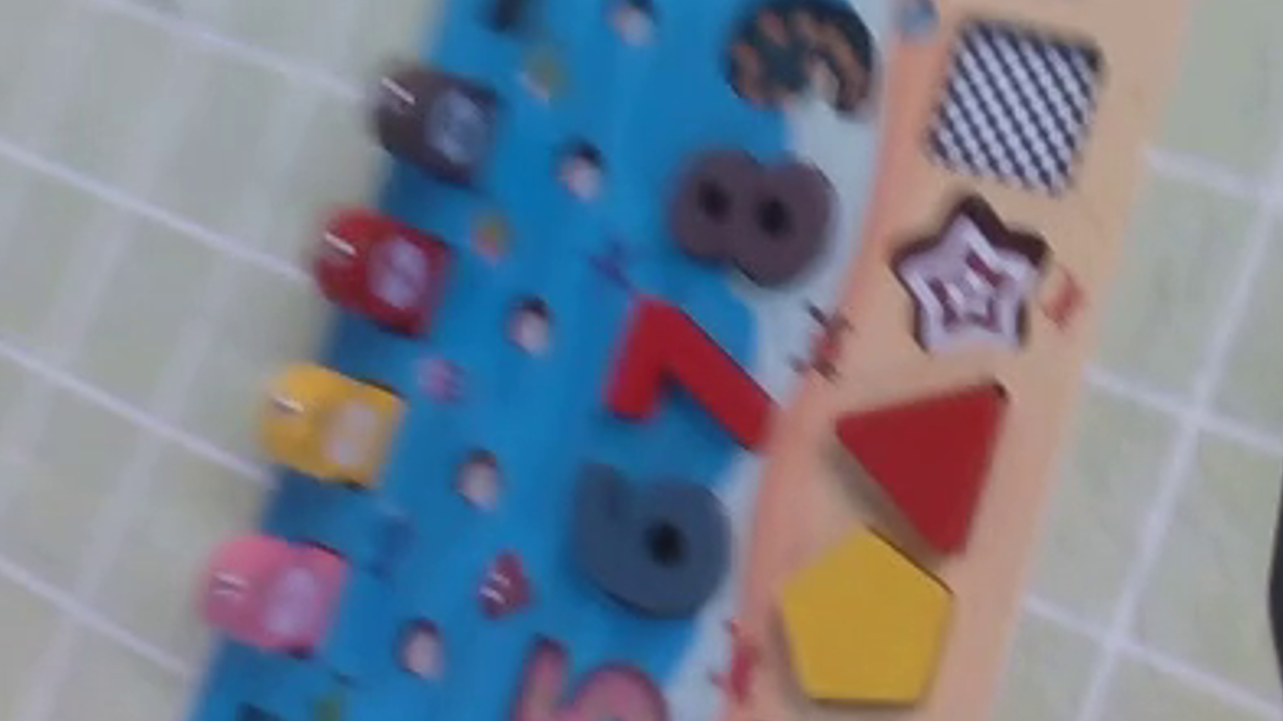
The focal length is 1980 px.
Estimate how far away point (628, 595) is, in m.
0.430
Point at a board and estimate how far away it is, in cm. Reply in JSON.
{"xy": [651, 112], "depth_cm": 47.4}
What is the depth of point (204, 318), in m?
0.518
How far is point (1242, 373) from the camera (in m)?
0.406
